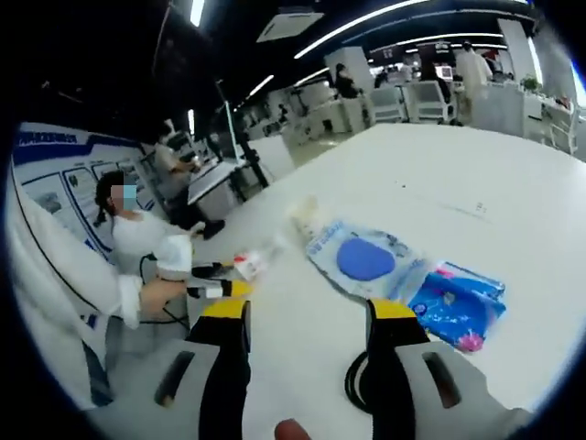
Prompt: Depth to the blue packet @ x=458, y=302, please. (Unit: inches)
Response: about 6.6 in

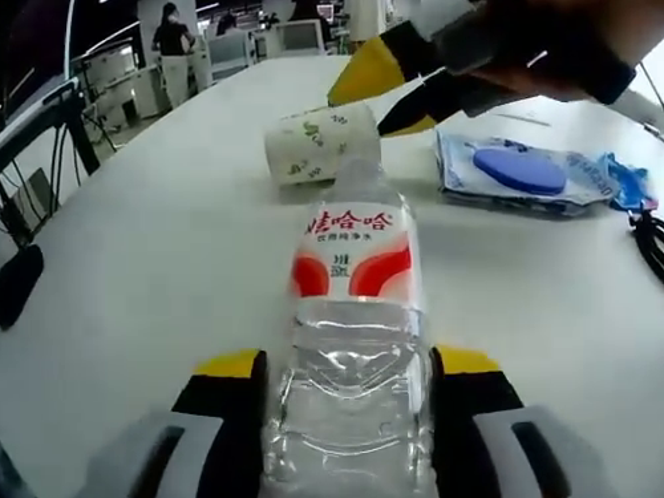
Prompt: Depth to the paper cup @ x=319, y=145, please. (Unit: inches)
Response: about 7.3 in

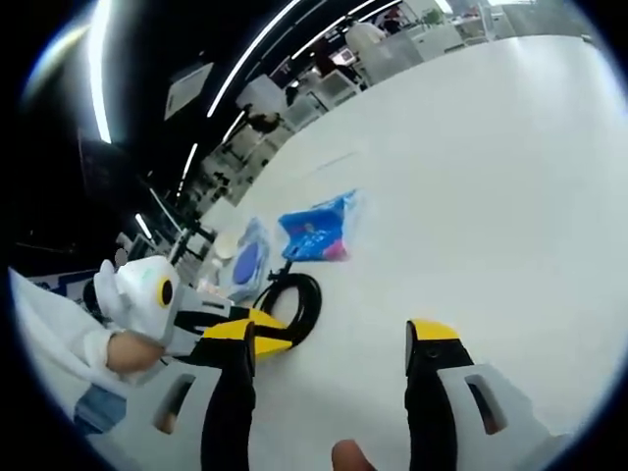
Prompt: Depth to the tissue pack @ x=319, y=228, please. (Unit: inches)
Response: about 11.6 in

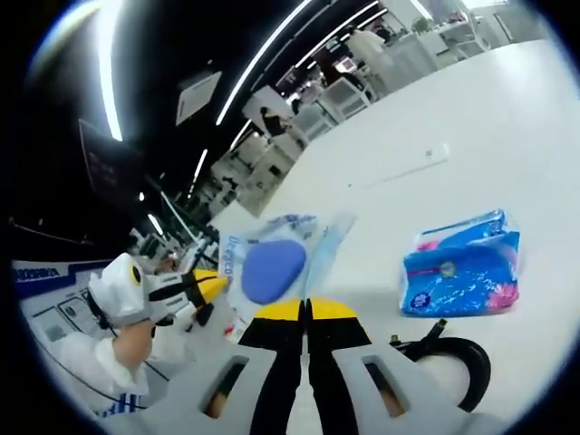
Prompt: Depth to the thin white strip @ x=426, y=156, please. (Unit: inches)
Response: about 11.4 in

